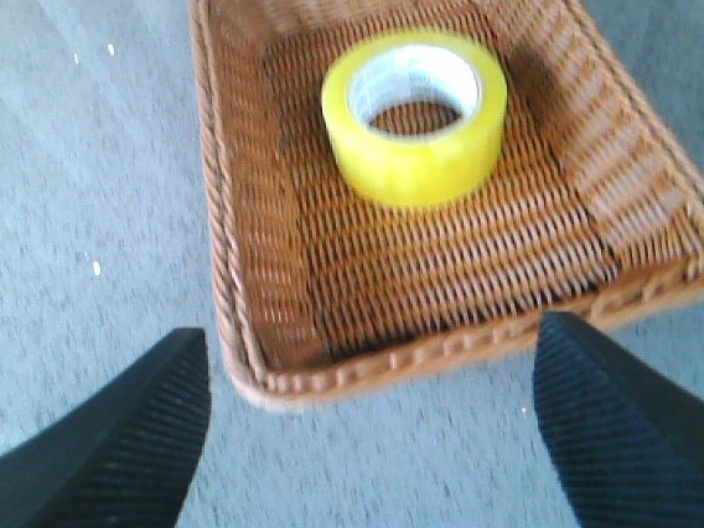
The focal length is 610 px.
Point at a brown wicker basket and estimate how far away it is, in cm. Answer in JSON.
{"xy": [346, 295], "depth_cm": 34.5}
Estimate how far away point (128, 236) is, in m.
0.400
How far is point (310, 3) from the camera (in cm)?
46.4
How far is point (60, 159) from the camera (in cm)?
44.5
